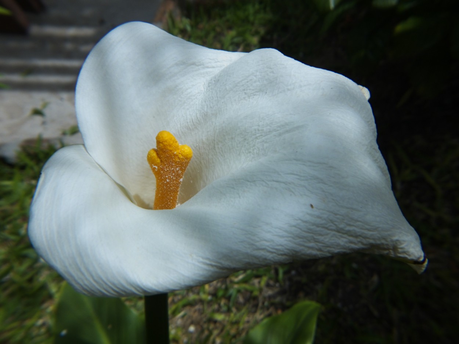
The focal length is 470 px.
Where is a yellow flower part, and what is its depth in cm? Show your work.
Pixel: (168, 168)
Endpoints: (165, 208), (170, 133)
Span in pixels = sqrt((170 - 165)^2 + (208 - 133)^2) = 75 px
Real span ≈ 3.2 cm
Distance from the camera = focal length * real span / span in pixels = 470 * 3.2 / 75 = 20.1 cm
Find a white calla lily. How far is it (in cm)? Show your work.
Pixel: (232, 179)
Endpoints: (42, 174), (384, 165)
Span in pixels = sqrt((384 - 42)^2 + (174 - 165)^2) = 342 px
Real span ≈ 11.9 cm
Distance from the camera = focal length * real span / span in pixels = 470 * 11.9 / 342 = 16.4 cm
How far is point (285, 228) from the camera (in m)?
0.141
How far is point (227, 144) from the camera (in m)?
0.192
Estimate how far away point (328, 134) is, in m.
0.158
